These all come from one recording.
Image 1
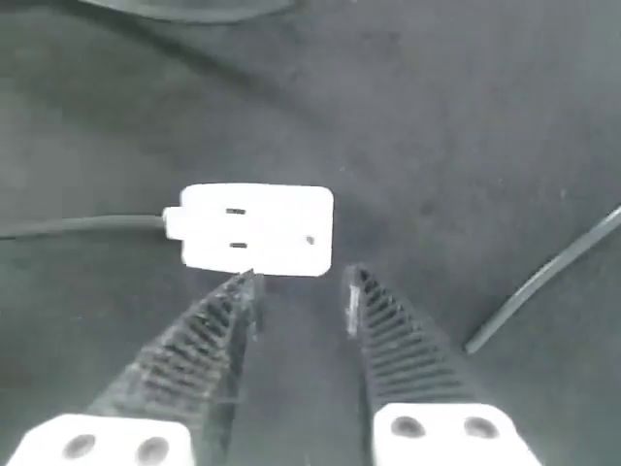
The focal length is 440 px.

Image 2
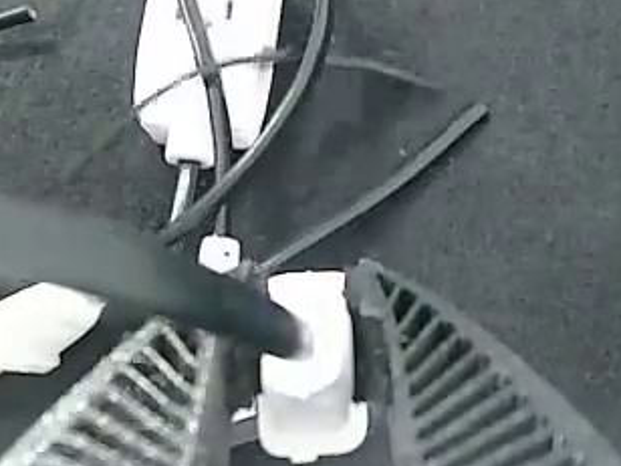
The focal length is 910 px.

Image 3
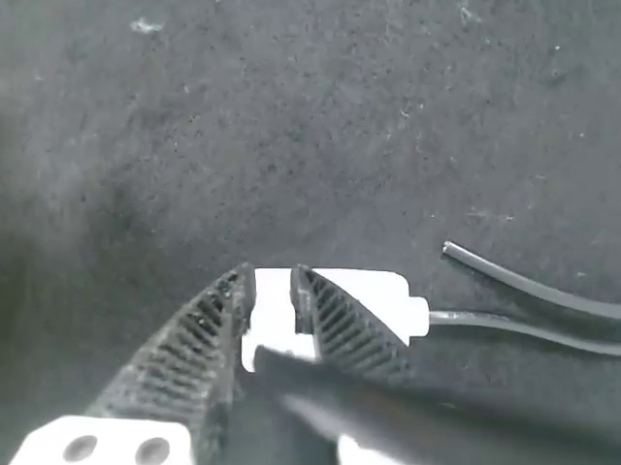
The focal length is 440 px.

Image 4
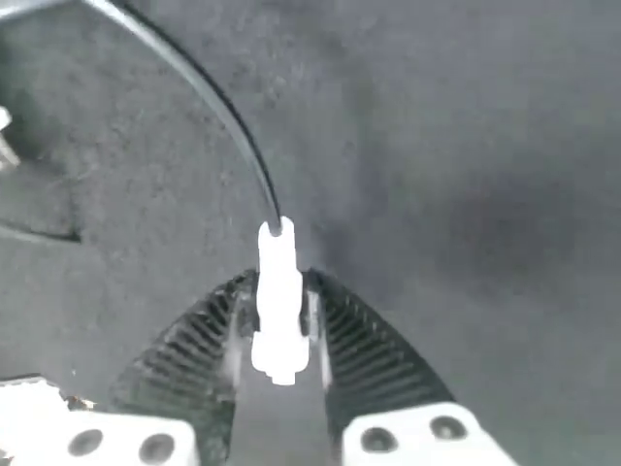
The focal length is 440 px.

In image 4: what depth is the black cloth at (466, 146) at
105 mm

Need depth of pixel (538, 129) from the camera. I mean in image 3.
151 mm

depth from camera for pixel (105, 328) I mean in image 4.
186 mm

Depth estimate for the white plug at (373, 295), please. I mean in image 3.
142 mm

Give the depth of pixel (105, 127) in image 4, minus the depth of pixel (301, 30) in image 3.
-25 mm

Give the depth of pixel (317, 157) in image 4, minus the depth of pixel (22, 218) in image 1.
-46 mm

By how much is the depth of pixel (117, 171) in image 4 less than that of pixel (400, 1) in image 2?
107 mm

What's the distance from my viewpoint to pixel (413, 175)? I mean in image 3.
148 mm

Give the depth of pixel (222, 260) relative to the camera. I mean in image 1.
153 mm

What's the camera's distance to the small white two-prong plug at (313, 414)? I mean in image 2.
122 mm

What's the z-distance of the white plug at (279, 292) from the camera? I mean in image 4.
118 mm

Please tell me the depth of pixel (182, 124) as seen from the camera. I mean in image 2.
215 mm

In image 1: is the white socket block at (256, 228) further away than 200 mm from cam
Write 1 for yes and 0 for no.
0

